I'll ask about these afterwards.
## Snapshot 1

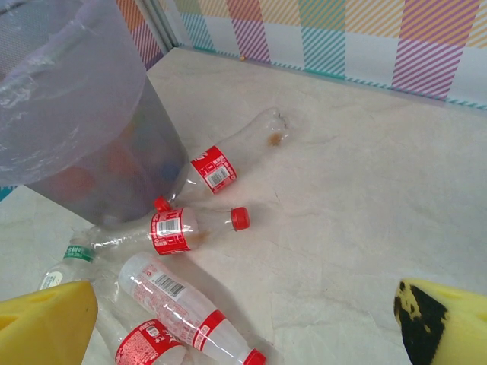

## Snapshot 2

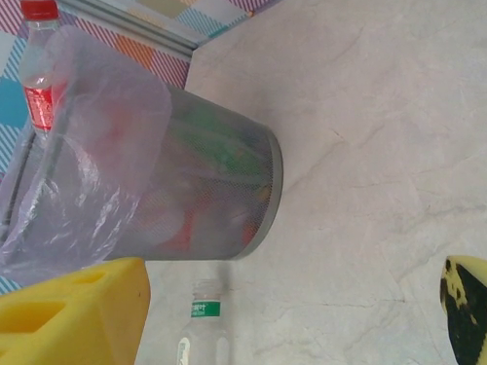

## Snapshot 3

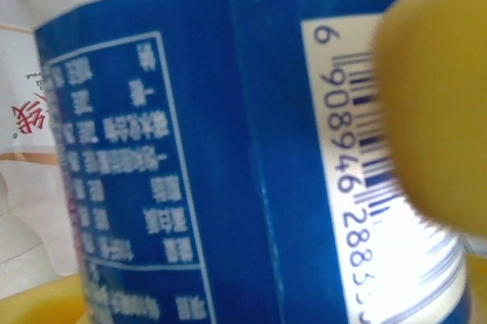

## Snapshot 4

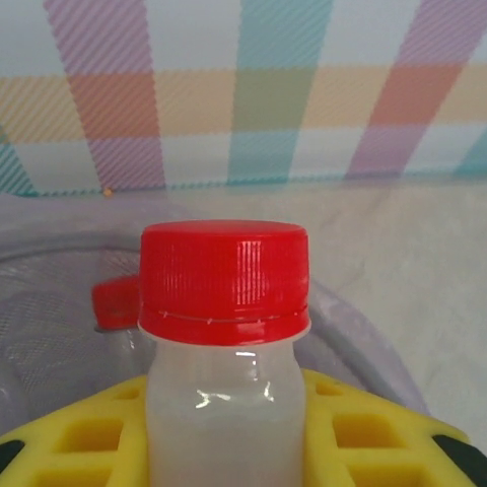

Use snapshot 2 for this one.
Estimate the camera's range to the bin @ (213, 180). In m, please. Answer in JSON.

{"value_m": 0.450}

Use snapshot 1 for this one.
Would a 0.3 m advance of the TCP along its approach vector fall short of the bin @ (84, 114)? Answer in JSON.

{"value": false}

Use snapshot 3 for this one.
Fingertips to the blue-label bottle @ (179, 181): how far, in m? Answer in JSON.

{"value_m": 0.053}

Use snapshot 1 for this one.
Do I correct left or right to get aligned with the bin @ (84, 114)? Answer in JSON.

{"value": "left"}

